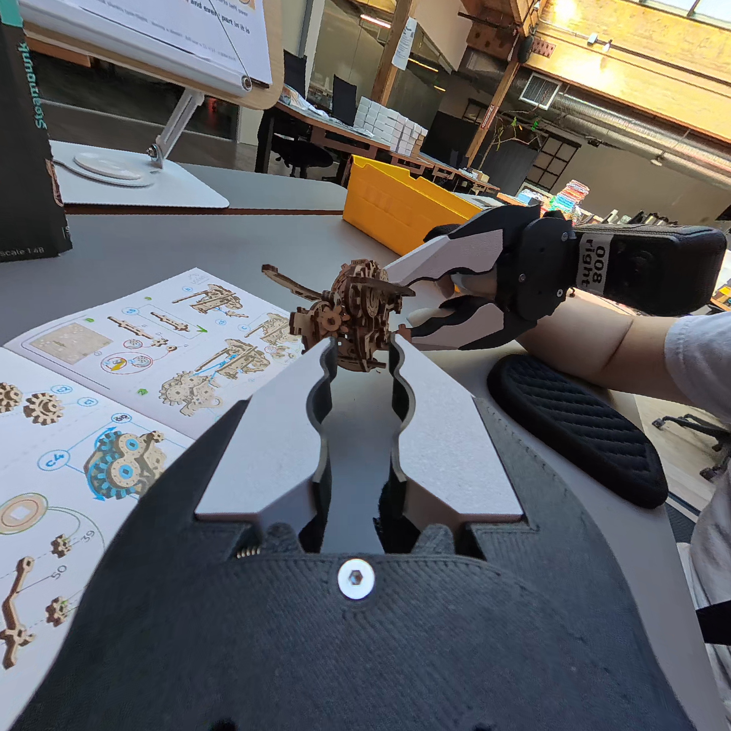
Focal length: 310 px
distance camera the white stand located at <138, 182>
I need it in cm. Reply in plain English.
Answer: I'd say 36.2 cm.
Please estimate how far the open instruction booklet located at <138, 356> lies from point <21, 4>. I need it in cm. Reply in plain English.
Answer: Roughly 24.4 cm in a straight line.
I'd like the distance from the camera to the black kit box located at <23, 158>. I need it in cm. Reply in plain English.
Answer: I'd estimate 19.1 cm.
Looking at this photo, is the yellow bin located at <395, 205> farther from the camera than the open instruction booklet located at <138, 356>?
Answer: yes
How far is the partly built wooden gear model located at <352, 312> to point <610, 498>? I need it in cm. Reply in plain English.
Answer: approx 28.2 cm
